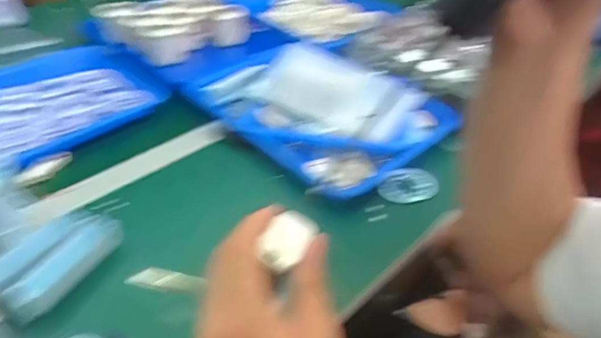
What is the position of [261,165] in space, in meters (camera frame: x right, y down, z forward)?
(-0.049, -0.005, 0.559)

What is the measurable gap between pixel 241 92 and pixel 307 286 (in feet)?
1.456

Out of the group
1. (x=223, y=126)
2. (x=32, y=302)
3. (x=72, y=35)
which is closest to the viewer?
(x=32, y=302)

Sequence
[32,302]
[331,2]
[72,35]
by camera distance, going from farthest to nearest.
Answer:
1. [331,2]
2. [72,35]
3. [32,302]

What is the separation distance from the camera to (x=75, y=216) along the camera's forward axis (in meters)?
0.475

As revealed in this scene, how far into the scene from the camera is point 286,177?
55.3 centimetres

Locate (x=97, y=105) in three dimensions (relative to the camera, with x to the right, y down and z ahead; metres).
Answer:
(-0.308, -0.097, 0.671)

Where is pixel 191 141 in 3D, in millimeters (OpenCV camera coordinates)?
(-150, -37, 608)

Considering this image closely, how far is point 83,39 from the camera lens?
2.731 feet

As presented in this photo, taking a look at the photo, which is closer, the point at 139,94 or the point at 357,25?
the point at 139,94

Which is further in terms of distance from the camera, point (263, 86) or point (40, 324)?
point (263, 86)

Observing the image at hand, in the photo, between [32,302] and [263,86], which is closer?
[32,302]

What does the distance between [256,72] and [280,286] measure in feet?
1.532

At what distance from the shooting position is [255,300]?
0.268 meters

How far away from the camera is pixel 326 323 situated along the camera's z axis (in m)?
0.269

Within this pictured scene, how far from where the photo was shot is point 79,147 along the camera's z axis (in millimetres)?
608

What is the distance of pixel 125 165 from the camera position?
59.9 centimetres

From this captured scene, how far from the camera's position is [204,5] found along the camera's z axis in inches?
33.78

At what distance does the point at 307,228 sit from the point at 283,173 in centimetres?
25.9

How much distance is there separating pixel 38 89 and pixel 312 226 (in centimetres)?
59.5

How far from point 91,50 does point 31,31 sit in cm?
12.7

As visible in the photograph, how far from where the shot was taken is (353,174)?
0.563m
